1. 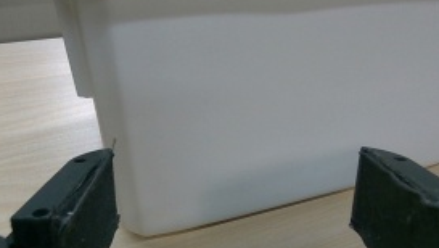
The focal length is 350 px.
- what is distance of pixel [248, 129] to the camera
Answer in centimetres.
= 14.9
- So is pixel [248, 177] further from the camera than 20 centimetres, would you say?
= no
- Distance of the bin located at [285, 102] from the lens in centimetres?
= 14.9
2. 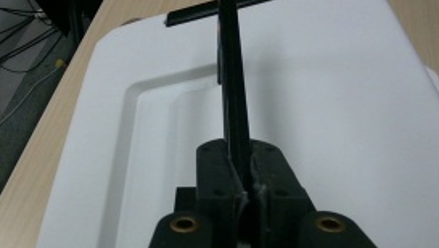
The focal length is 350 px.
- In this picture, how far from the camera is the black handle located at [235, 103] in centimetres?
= 12.1
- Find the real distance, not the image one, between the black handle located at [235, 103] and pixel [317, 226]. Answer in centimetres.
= 5.9
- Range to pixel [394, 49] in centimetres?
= 18.6
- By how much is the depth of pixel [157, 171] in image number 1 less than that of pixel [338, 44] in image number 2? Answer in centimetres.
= 5.2
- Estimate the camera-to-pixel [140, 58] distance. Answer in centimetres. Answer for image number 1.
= 11.8
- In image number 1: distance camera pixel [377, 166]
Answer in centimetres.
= 9.0
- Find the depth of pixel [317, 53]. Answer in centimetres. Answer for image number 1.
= 14.2
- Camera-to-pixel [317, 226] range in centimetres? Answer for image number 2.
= 7.0
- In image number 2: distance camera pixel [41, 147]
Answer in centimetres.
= 42.7
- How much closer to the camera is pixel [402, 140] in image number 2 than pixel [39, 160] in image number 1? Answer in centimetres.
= 7.4
